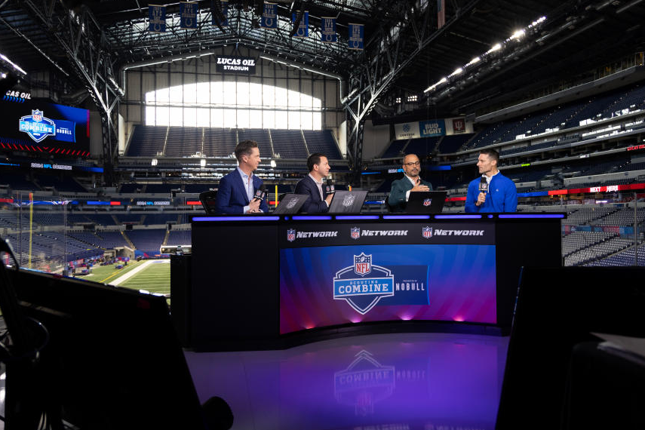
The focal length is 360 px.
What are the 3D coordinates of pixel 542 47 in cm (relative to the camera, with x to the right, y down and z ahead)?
(1028, -784, 1699)

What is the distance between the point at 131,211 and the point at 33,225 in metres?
24.2

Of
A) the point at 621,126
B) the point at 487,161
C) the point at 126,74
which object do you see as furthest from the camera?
the point at 126,74

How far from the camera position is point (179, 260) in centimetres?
377

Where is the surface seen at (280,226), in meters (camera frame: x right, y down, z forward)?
(-0.45, 0.12, 3.79)

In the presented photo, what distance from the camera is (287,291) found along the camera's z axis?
383cm

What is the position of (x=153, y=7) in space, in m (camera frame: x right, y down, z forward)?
(-6.80, -8.35, 14.32)

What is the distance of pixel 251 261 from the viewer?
3.71 m

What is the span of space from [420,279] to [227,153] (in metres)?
26.7

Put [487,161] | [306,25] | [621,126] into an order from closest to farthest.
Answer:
[487,161] < [306,25] < [621,126]

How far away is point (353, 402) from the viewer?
2605 mm

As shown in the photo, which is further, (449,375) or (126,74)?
(126,74)

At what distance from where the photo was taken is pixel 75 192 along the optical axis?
2575 centimetres

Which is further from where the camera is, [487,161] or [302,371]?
[487,161]

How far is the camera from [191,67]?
29.0 meters

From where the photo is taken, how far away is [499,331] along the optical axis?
418 centimetres

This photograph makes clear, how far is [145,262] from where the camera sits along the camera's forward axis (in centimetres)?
1892

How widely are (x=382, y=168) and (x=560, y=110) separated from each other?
12.5 metres

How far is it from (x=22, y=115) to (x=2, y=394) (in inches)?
1027

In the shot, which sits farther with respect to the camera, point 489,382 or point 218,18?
point 218,18

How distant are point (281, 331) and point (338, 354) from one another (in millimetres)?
640

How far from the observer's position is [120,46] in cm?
2280

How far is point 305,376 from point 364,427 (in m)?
0.89
